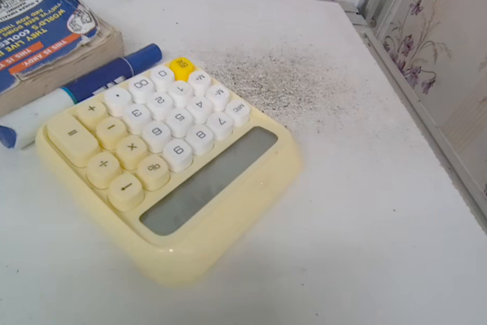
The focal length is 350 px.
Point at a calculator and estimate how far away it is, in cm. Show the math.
Position in the image: (173, 160)
Opposite edges: (105, 90), (244, 231)
Size in pixels = sqrt((244 - 105)**2 + (231 - 90)**2) = 198 px
Actual size ~ 12.6 cm
Depth = focal length * actual size / size in pixels = 350 * 12.6 / 198 = 22.3 cm
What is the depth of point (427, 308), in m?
0.213
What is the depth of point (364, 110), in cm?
32.8
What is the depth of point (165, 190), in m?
0.201
